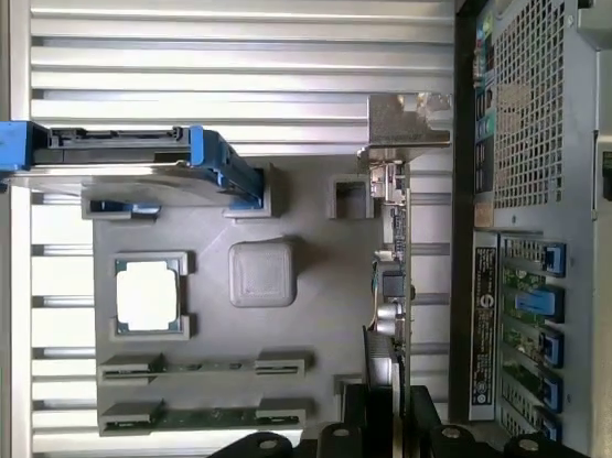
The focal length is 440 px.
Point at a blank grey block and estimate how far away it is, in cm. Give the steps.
Location: (262, 273)
Endpoints: (228, 276), (294, 272)
Size in the image = √((294 − 228)² + (276 − 272)²) = 66 px
Real size ≈ 3.0 cm
Depth = focal length × real size / size in the image = 440 × 3.0 / 66 = 20.0 cm
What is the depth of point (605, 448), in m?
0.17
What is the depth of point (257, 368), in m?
0.31
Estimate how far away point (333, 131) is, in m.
0.34
